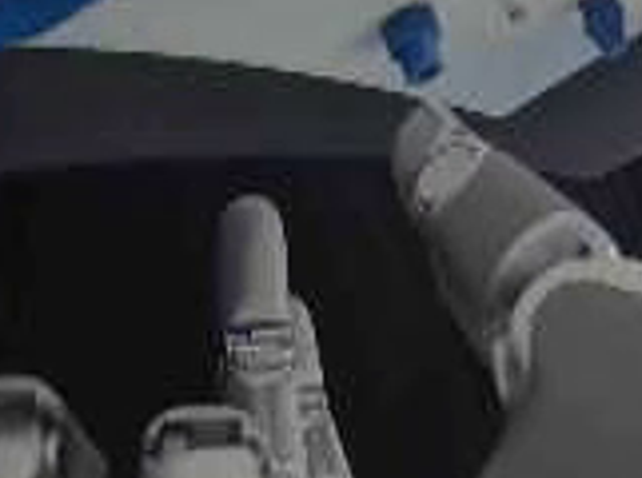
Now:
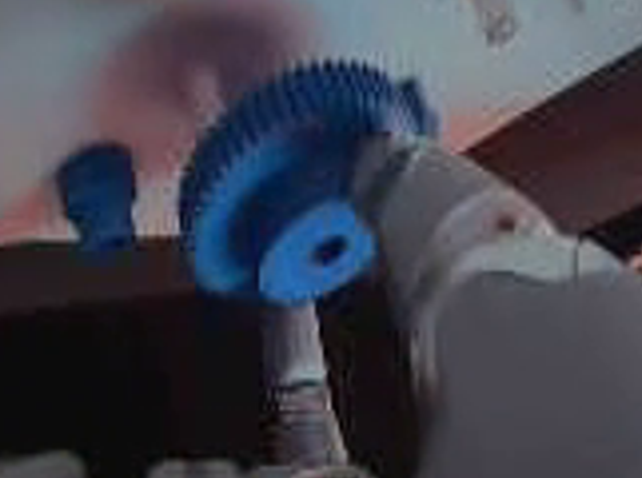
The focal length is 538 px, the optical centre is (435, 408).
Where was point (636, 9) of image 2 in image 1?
out of view
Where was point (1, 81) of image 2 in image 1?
out of view
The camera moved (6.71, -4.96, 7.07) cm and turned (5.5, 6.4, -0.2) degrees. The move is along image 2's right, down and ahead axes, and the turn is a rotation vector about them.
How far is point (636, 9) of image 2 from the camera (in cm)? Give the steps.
Same point in image 1: out of view, so can't triangulate
Depth ≈ 16.9 cm
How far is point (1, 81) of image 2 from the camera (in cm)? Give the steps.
Same point in image 1: out of view, so can't triangulate
Depth ≈ 8.5 cm
